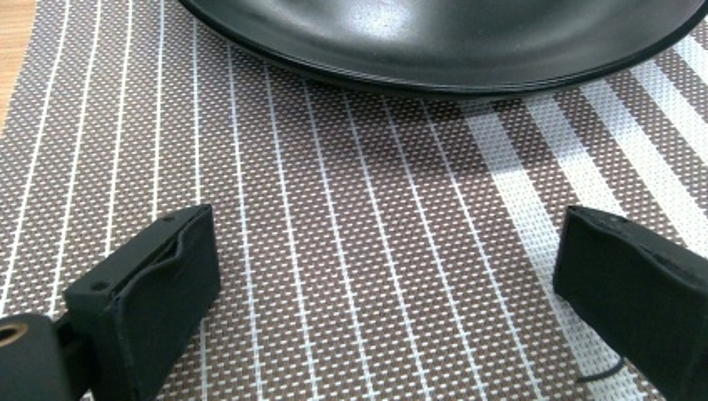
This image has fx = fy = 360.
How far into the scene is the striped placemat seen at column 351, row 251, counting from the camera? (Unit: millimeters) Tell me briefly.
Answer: Depth: 101 millimeters.
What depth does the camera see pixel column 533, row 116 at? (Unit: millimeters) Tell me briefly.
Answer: Approximately 123 millimeters.
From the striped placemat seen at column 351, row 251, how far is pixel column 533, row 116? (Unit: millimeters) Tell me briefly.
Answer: roughly 78 millimeters
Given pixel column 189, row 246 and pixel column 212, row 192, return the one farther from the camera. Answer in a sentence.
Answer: Pixel column 212, row 192 lies farther out.
